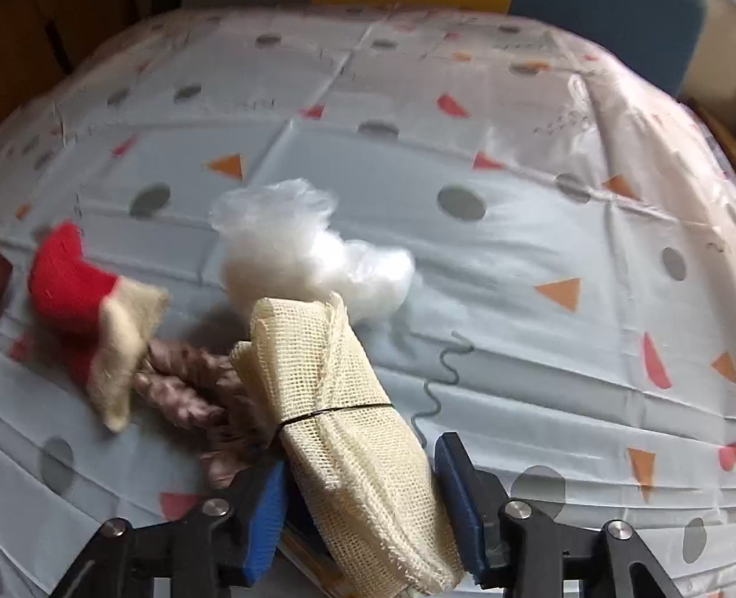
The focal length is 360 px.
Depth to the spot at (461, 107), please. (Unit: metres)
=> 0.270
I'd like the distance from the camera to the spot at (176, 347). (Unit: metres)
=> 0.139
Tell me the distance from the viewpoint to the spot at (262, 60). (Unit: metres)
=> 0.309
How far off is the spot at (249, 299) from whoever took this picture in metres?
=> 0.145
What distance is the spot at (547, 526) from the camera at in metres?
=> 0.060
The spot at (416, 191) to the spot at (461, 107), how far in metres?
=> 0.128
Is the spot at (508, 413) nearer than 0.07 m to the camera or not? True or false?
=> False.
